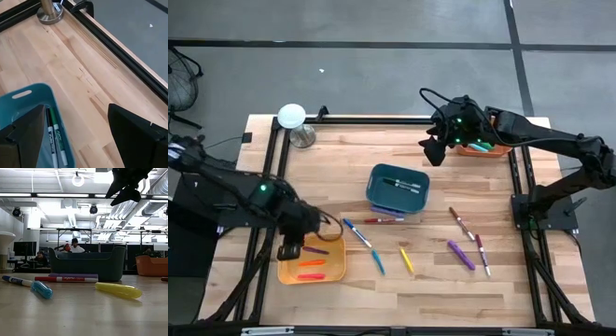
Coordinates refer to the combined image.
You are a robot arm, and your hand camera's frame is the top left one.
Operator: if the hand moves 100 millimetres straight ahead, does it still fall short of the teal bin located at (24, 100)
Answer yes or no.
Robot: Yes.
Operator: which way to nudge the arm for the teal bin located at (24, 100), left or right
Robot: Left.
